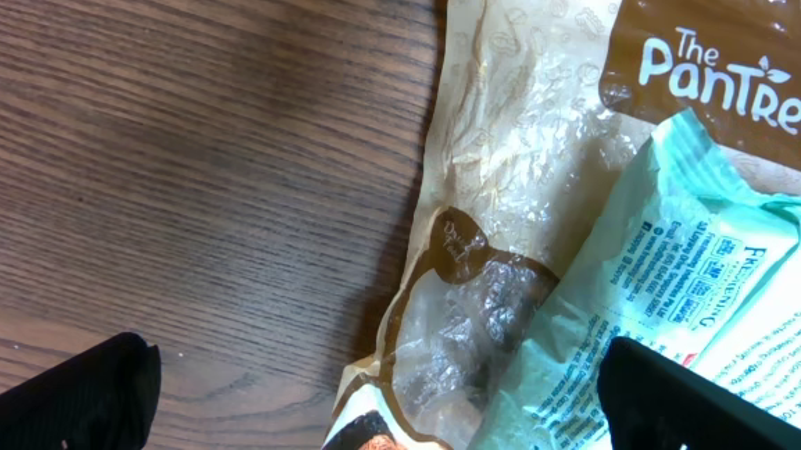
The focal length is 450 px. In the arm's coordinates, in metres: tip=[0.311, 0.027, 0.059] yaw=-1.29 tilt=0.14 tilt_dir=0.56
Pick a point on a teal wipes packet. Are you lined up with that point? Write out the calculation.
Teal wipes packet: pixel (685, 278)
Spot straight below the gripper: (371, 235)
Error right in the picture ≈ 0.069 m
Error up in the picture ≈ 0.018 m, ignoring height (the point only appears below the landing spot because of the viewpoint)
Picture right, in the arm's axes = (cos(yaw), sin(yaw)) = (cos(-1.29), sin(-1.29)) = (0.277, -0.961)
Picture up, in the arm's axes = (-sin(yaw), cos(yaw)) = (0.961, 0.277)
Move = error right · picture right + error up · picture up = 0.069 · (0.277, -0.961) + 0.018 · (0.961, 0.277) = (0.036, -0.061) m
New position = tip + move = (0.311, 0.027) + (0.036, -0.061) = (0.347, -0.034) m
Distance to move = √(0.036² + (-0.061)²) = 0.071 m
Lined up (within 0.02 m)? 0.071 ≥ 0.02, so no
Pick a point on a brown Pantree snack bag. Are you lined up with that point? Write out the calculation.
Brown Pantree snack bag: pixel (604, 39)
Spot straight below the gripper: (371, 235)
Error right in the picture ≈ 0.060 m
Error up in the picture ≈ 0.066 m
Picture right, in the arm's axes = (cos(yaw), sin(yaw)) = (cos(-1.29), sin(-1.29)) = (0.277, -0.961)
Picture up, in the arm's axes = (-sin(yaw), cos(yaw)) = (0.961, 0.277)
Move = error right · picture right + error up · picture up = 0.060 · (0.277, -0.961) + 0.066 · (0.961, 0.277) = (0.080, -0.039) m
New position = tip + move = (0.311, 0.027) + (0.080, -0.039) = (0.391, -0.012) m
Distance to move = √(0.080² + (-0.039)²) = 0.089 m
Lined up (within 0.02 m)? 0.089 ≥ 0.02, so no
